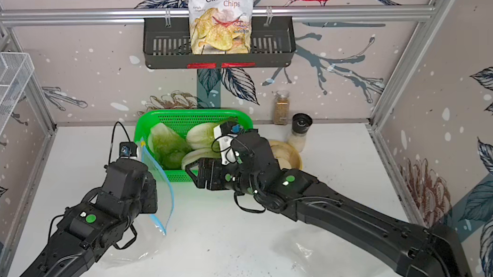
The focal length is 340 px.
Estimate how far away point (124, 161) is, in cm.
60.3
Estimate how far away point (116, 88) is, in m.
1.180
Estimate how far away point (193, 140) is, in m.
1.106
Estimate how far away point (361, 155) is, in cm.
116.6
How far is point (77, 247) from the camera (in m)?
0.494
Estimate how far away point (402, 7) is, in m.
0.960
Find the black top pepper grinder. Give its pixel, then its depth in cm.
(301, 122), 107.7 cm
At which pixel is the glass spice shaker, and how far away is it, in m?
(281, 100), 1.204 m
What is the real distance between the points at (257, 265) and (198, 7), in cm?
69.4
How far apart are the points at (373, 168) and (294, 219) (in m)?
0.673
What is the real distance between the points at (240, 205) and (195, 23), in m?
0.490
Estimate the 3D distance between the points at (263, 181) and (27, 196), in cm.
82.8
